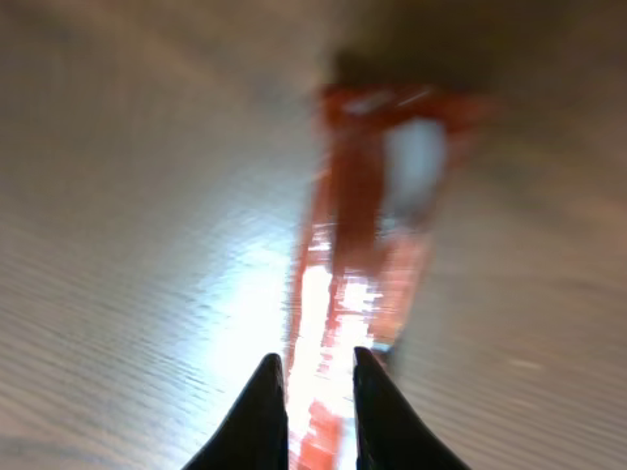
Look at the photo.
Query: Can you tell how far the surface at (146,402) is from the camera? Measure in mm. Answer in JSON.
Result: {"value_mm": 193}
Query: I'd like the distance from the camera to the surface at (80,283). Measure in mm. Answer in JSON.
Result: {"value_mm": 177}
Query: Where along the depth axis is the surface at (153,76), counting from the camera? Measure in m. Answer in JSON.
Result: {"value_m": 0.145}
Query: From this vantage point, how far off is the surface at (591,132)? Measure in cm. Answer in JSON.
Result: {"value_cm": 13.4}
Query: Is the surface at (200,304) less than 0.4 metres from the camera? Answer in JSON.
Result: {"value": true}
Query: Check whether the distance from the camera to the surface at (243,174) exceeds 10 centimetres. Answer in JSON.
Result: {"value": true}
